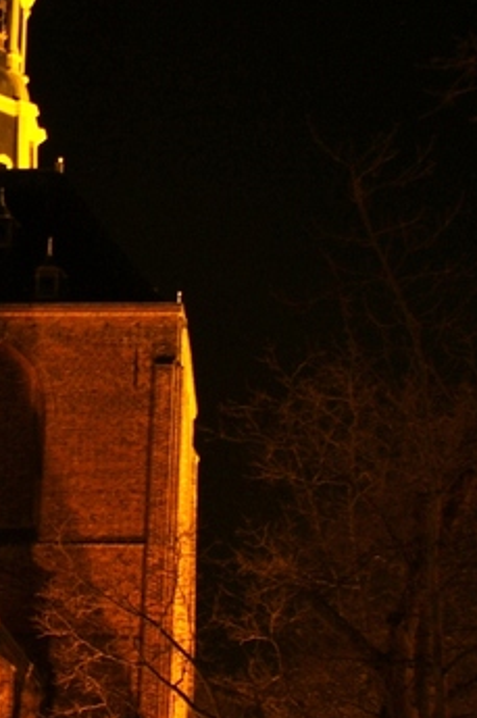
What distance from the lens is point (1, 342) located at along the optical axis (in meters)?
39.5

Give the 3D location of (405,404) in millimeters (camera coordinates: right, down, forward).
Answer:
(1523, 423, 14861)

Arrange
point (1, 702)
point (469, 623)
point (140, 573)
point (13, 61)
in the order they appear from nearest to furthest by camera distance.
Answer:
point (469, 623)
point (1, 702)
point (140, 573)
point (13, 61)

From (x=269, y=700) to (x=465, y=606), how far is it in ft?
13.5

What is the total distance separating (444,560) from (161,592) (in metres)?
19.1

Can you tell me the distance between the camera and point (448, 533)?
17207 mm

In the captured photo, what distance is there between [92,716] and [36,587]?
393 cm

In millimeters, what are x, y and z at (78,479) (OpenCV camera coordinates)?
(-3803, 2862, 38100)

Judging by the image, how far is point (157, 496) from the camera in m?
37.6

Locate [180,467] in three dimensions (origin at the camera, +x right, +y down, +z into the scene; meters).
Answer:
(-1.41, 2.62, 39.05)

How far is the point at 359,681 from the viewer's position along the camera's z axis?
75.5ft

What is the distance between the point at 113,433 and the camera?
38.4 m

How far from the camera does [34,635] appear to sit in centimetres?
3628

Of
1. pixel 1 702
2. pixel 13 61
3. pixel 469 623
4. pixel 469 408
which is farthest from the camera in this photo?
pixel 13 61

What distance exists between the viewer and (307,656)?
772 inches

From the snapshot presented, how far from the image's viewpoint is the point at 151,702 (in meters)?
35.6

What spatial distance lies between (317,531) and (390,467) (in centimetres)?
103

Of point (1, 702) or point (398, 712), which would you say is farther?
point (1, 702)

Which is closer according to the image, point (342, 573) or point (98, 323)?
point (342, 573)

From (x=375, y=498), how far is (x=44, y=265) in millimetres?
25238

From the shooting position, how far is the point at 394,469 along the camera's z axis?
16.6 metres

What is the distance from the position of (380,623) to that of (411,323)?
21.3 ft

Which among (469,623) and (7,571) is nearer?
(469,623)
